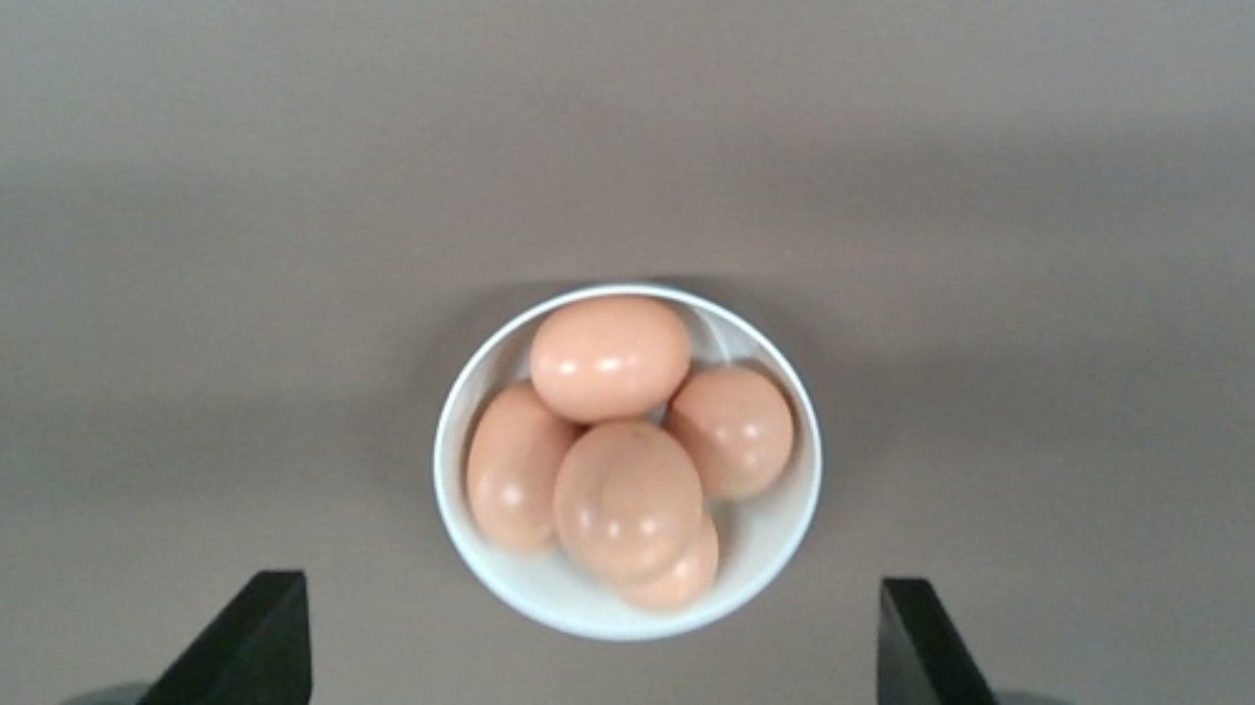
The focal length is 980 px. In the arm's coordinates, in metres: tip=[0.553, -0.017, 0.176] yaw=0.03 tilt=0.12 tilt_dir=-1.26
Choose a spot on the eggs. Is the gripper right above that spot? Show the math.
Eggs: at (626, 490)
Where the gripper would land: (610, 350)
Error right in the image ≈ 0.004 m
Error up in the image ≈ -0.029 m
Image right, in the arm's axes = (cos(yaw), sin(yaw)) = (cos(0.03), sin(0.03)) = (1.000, 0.030)
Image up, in the arm's axes = (-sin(yaw), cos(yaw)) = (-0.030, 1.000)
Move = error right * image right + error up * image up = 0.004 * (1.000, 0.030) + (-0.029) * (-0.030, 1.000) = (0.005, -0.029) m
Target = tip + move = (0.553, -0.017) + (0.005, -0.029) = (0.558, -0.046) m
Distance to move = sqrt(0.005^2 + (-0.029)^2) = 0.029 m
Lined up (within 0.02 m)? 0.029 >= 0.02, so no
